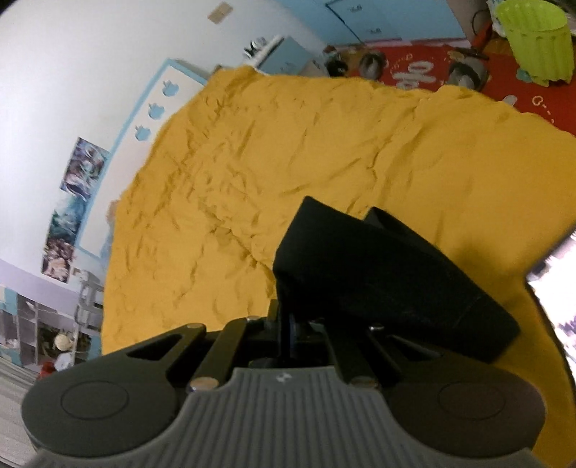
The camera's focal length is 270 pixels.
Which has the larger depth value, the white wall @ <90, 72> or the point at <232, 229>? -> My answer is the white wall @ <90, 72>.
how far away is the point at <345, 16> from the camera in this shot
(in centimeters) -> That's 122.0 centimeters.
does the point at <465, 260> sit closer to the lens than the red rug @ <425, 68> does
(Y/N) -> Y
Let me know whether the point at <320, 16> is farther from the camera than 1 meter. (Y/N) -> Y
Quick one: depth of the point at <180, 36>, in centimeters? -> Depth: 133.6 centimeters.
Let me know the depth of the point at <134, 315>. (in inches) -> It's 38.5 inches away.
